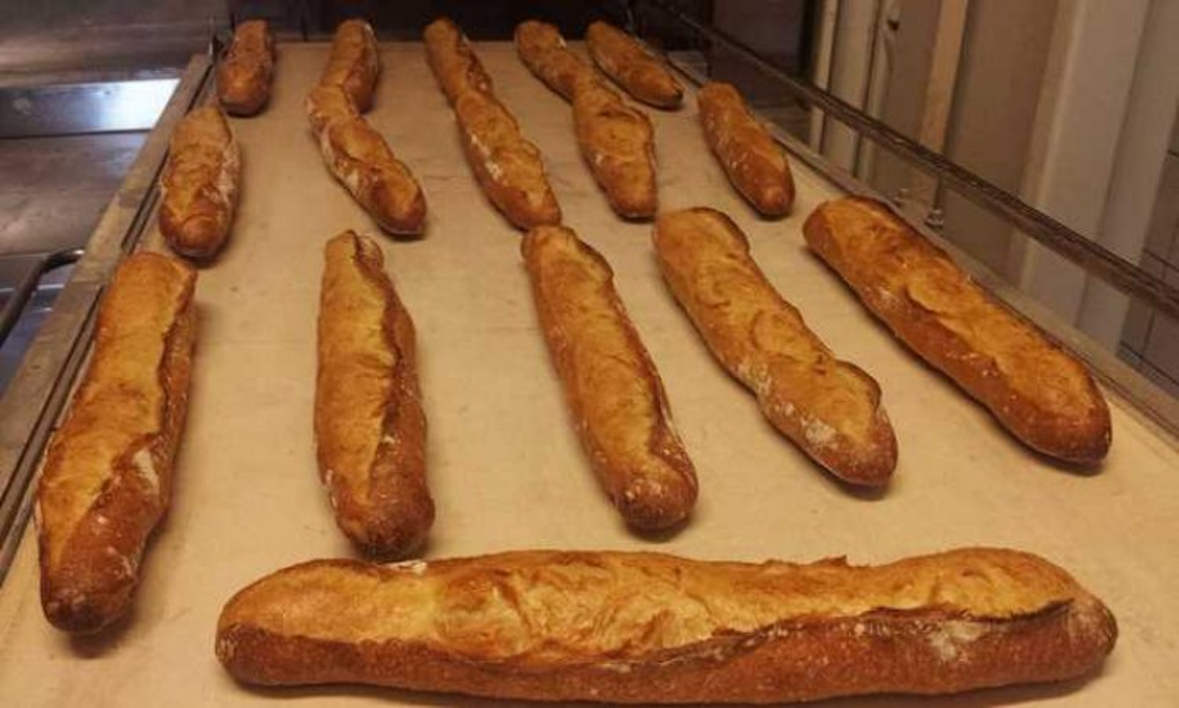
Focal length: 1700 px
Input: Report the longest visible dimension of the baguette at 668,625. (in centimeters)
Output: about 49.5 cm
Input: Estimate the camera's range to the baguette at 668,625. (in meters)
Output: about 0.944 m
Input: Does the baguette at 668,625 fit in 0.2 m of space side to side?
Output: yes
